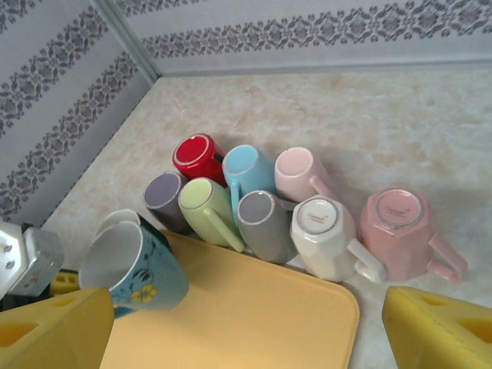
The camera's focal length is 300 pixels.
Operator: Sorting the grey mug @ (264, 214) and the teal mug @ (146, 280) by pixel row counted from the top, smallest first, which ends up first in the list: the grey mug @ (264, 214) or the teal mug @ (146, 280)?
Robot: The grey mug
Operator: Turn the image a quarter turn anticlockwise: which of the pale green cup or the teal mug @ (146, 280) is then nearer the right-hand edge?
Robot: The teal mug
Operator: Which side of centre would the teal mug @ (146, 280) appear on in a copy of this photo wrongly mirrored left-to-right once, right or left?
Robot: Right
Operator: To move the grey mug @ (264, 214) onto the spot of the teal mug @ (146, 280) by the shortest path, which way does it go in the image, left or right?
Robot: Left
